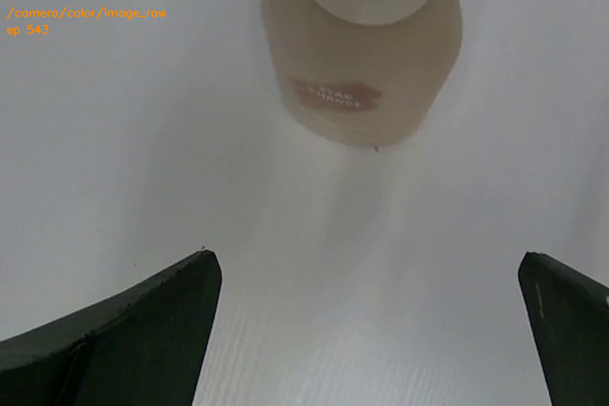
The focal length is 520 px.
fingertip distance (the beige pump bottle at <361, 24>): 82mm
